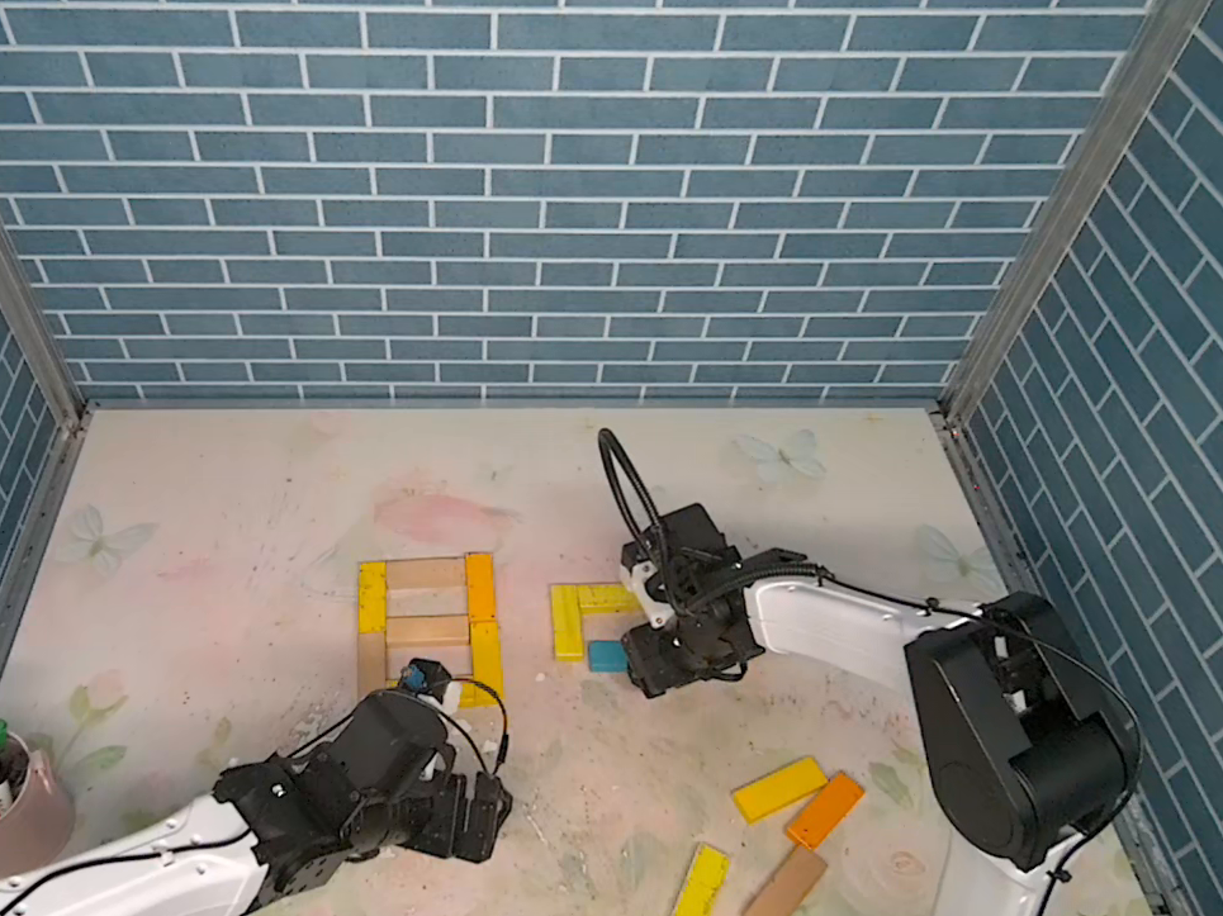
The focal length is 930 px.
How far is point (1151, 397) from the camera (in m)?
0.916
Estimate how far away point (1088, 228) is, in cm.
102.3
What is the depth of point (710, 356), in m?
1.223
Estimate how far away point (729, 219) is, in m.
1.060
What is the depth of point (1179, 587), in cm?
88.1
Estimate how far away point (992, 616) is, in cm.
55.1
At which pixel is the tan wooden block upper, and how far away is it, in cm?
(403, 574), 105.6 cm
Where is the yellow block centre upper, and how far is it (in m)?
(487, 648), 0.994 m
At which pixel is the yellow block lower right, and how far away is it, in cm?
(690, 910), 82.7 cm
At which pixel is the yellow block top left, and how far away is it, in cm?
(373, 578), 104.4 cm
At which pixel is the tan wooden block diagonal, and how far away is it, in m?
(399, 627), 1.011 m
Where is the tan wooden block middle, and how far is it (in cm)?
(374, 654), 98.9 cm
